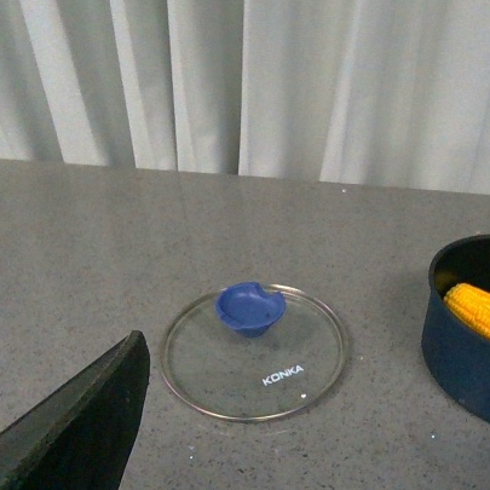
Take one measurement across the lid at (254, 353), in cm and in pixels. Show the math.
Physical size ≈ 16.7 cm
Opposite edges: (161, 365), (346, 342)
Apparent size = √((346 - 161)² + (365 - 342)²) = 186 px
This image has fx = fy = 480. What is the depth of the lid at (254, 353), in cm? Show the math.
Depth = focal length × physical size / apparent size = 480 × 16.7 / 186 = 43.1 cm
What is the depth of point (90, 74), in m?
0.725
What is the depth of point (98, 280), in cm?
53.5
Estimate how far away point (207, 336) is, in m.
0.457
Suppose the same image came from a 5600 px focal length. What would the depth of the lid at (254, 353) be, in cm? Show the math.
Depth = focal length × physical size / apparent size = 5600 × 16.7 / 186 = 502.8 cm
